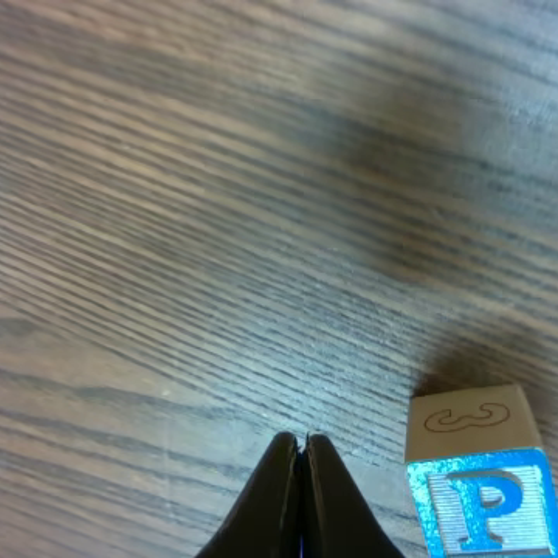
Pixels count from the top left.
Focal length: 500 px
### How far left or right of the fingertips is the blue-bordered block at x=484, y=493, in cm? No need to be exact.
Measured left/right from the fingertips, the blue-bordered block at x=484, y=493 sits 4 cm to the right.

